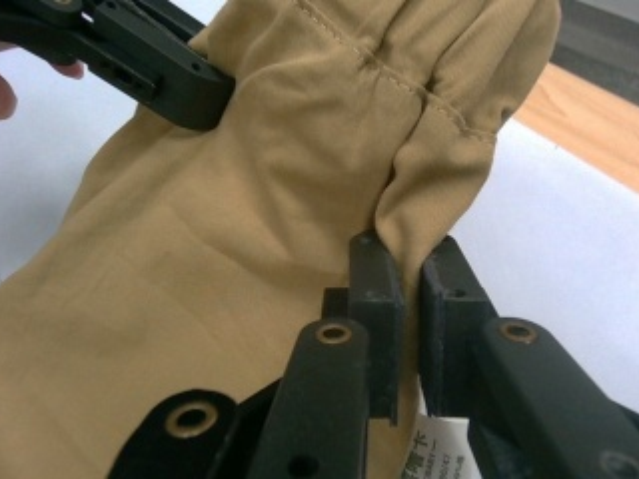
> Estimate the distance between the camera and point 370,296. Give it in centimetres.
7.8 cm from the camera.
> How far away from the viewer does point 482,270 sit, in centimetres?
I'd say 21.5 cm.
> Find the distance between point 306,24 and the camera. Give it in centimetres.
It's 9.6 cm away.
> Which lies at a shorter distance from the camera: point 76,242 or point 502,158?
Point 76,242, I think.
> If I'm looking through this camera, how far away is point 374,238, in centimetres?
10.3 cm, roughly.
> How far from the camera would you say point 162,270 is, in centimetres?
Approximately 12.9 cm.
